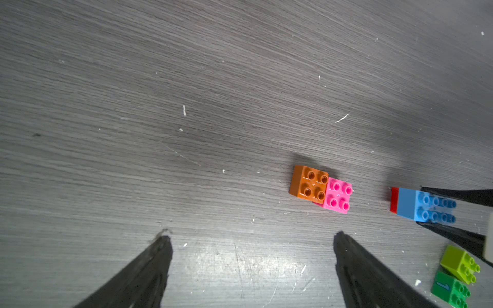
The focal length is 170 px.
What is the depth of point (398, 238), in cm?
22.9
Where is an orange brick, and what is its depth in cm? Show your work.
Location: (309, 181)
Opposite edges: (291, 180), (326, 187)
Size in the image = sqrt((326 - 291)**2 + (187 - 180)**2) = 36 px
Real size ~ 3.6 cm
Distance from the camera = focal length * real size / size in the image = 170 * 3.6 / 36 = 17.0 cm
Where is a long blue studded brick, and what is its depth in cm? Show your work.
Location: (420, 207)
Opposite edges: (424, 221), (429, 193)
Size in the image = sqrt((429 - 424)**2 + (221 - 193)**2) = 28 px
Real size ~ 3.0 cm
Distance from the camera = focal length * real size / size in the image = 170 * 3.0 / 28 = 18.2 cm
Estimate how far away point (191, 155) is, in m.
0.166
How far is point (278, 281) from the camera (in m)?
0.182
